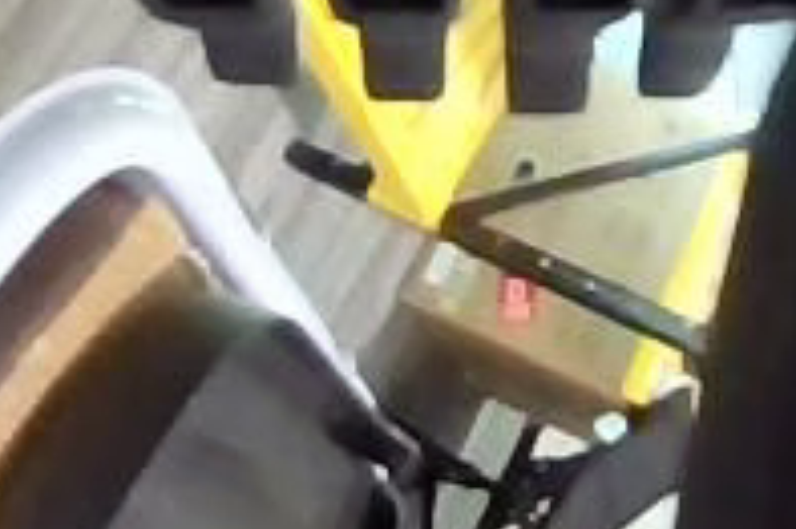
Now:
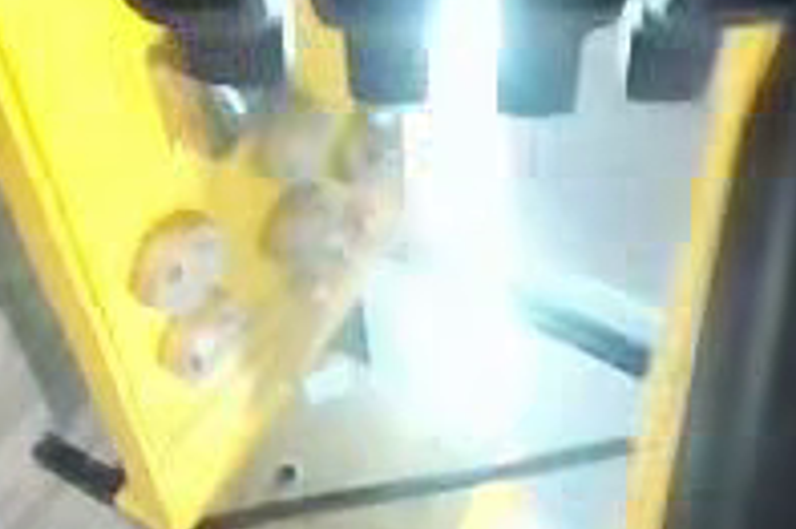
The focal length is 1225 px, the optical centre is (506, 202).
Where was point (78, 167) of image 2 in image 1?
out of view
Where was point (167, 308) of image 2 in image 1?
out of view
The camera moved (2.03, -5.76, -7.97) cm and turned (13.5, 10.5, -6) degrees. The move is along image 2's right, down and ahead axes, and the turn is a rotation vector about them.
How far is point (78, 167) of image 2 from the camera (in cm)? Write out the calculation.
Same point in image 1: out of view, so can't triangulate
Estimated depth ≈ 100.1 cm
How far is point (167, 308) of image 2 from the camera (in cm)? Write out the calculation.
Same point in image 1: out of view, so can't triangulate
Estimated depth ≈ 118.6 cm
